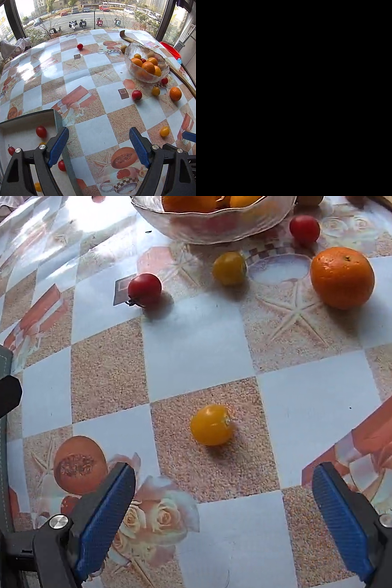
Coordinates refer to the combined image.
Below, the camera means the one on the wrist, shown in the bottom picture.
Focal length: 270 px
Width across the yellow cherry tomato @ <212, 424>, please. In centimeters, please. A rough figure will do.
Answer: 2 cm
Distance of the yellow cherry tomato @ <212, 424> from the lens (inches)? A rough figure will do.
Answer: 5 in
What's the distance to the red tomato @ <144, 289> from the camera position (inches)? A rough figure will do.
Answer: 6 in
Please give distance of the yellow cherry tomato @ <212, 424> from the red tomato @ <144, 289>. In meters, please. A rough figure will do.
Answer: 0.10 m
